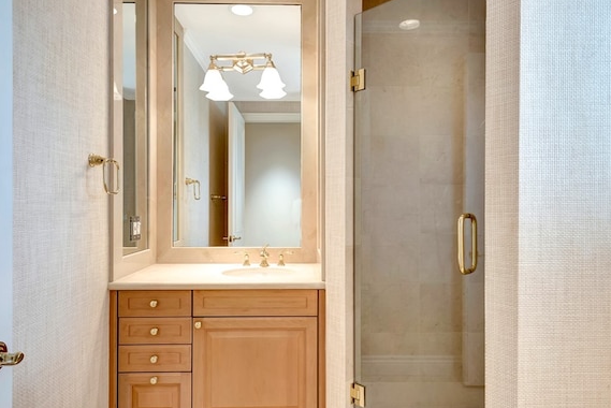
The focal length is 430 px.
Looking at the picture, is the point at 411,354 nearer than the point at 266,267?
Yes

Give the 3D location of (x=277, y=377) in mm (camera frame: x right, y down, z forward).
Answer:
(-134, 829, 2040)

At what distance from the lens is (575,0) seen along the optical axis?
1283mm

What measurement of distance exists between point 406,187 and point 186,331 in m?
1.23

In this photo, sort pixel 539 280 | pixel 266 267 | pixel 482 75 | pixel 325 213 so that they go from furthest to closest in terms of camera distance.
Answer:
pixel 266 267, pixel 325 213, pixel 482 75, pixel 539 280

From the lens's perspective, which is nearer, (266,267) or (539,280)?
(539,280)

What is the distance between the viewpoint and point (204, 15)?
2.63 m

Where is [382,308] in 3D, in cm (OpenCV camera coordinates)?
(35, 48, 194)

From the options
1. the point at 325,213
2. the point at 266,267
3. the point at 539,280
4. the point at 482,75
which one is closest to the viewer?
the point at 539,280

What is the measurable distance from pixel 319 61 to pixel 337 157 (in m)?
0.55

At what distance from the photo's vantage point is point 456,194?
179 centimetres

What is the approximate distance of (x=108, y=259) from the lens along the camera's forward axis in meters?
2.02

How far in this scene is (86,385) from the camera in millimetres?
1762

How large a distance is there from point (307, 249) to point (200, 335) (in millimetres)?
874

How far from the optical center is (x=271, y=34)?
2.63 meters

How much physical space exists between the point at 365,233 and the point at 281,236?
2.73 feet

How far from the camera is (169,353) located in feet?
6.62

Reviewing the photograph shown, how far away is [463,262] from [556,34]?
2.87 feet

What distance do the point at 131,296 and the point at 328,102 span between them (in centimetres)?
130

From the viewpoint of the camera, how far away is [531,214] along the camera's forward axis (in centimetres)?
128

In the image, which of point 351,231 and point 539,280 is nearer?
point 539,280

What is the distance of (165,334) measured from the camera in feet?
6.63

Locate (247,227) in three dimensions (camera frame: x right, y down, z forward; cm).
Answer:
(-36, 14, 265)
